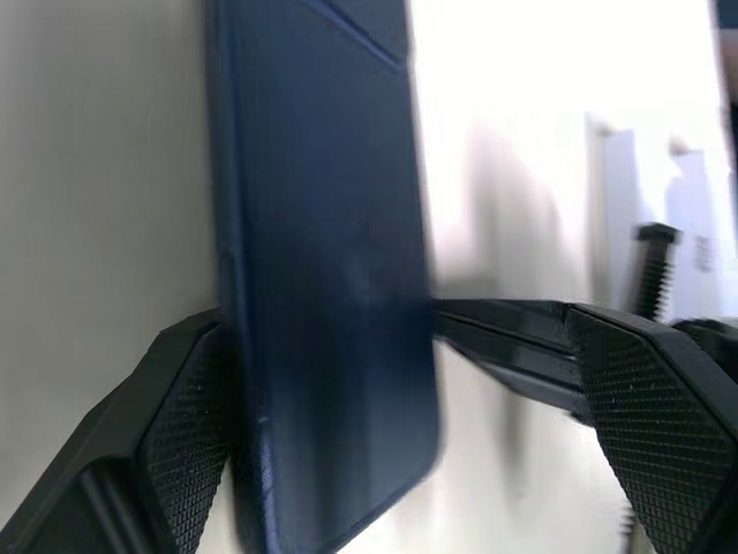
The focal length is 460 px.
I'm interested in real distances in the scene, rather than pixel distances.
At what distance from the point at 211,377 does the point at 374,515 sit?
0.056m

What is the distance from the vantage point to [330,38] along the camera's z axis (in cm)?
10.2

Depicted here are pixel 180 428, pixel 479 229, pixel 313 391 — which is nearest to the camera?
pixel 180 428

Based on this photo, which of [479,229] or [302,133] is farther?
[479,229]

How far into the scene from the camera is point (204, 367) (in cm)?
7.0

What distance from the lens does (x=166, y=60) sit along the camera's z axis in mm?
84

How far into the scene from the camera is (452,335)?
0.133m

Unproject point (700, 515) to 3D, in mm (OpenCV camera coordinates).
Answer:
(45, 32, 60)

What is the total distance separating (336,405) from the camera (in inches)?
3.68

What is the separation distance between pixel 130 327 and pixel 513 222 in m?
0.150

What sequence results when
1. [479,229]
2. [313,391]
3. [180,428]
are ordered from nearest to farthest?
[180,428] → [313,391] → [479,229]

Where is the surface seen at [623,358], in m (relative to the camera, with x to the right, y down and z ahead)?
(0.044, 0.014, 0.078)

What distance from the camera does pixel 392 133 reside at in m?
0.119

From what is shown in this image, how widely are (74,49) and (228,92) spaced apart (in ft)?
0.084

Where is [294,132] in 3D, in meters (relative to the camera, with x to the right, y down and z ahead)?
(-0.015, -0.029, 0.090)

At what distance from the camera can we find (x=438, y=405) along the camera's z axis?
12.2cm

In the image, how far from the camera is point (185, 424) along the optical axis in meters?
0.065

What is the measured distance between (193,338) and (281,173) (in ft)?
0.113

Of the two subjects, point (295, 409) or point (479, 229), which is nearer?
point (295, 409)

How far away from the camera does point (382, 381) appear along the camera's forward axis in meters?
0.108

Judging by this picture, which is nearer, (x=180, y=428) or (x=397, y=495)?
(x=180, y=428)

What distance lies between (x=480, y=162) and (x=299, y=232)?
104 millimetres
